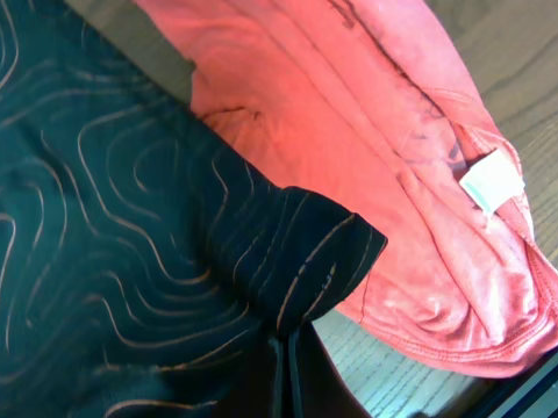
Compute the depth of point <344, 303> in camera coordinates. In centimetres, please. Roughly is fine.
26 cm
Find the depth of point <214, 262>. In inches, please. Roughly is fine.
10 in
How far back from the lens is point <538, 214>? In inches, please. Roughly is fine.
11 in
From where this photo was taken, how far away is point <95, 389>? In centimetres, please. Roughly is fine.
24 cm
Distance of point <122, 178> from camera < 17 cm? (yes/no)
No
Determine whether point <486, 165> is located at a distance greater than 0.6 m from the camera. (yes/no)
No
